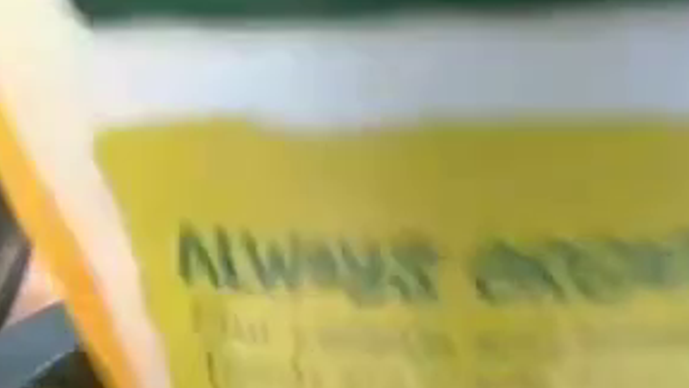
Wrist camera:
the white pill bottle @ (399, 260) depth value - No white pill bottle in this image.
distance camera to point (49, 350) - 75 millimetres.
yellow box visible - Y.
